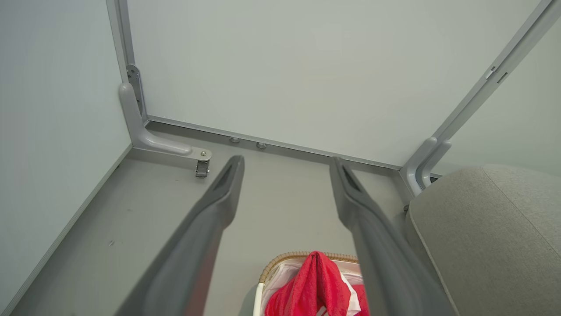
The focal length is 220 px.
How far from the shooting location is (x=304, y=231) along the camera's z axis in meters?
0.602

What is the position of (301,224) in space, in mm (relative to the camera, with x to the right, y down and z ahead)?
(57, 214, 614)

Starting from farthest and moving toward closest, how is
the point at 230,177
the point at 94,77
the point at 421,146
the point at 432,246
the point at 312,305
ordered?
the point at 421,146, the point at 432,246, the point at 94,77, the point at 312,305, the point at 230,177

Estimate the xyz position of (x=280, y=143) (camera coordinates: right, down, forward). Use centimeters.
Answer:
(-0.5, -2.1, 74.2)

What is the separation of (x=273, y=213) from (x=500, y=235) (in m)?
0.496

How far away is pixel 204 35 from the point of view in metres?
0.514

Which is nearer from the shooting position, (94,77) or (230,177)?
(230,177)

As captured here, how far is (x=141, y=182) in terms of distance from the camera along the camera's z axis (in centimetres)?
58.0

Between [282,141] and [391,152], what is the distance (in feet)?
1.319

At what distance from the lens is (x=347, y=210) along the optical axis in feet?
0.270

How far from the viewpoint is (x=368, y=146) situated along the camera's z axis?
755mm

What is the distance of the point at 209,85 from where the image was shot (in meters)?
0.600

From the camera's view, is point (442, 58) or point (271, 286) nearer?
point (271, 286)

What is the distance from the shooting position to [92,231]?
1.509 ft

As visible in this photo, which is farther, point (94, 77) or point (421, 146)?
point (421, 146)

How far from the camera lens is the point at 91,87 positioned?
0.379 m

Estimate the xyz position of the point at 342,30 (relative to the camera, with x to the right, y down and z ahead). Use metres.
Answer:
(0.145, -0.287, 0.511)

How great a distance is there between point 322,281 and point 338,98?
47.9cm

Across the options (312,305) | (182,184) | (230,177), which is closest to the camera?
(230,177)

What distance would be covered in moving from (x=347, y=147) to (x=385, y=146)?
0.135 metres

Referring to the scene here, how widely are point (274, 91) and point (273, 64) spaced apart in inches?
3.08

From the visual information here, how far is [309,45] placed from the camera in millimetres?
534

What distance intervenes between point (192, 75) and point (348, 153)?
56.7cm
